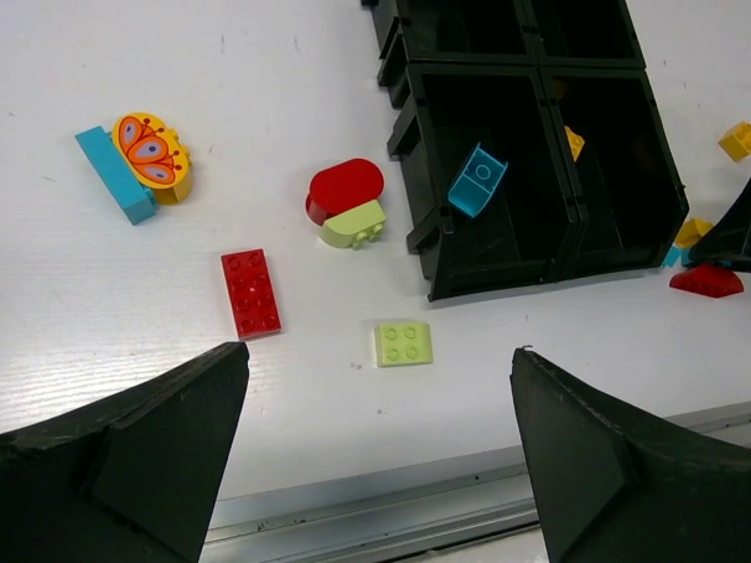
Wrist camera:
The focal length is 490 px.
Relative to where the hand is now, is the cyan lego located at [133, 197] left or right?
Left, no doubt.
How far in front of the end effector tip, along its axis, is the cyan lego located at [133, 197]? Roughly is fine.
Approximately 19 cm.
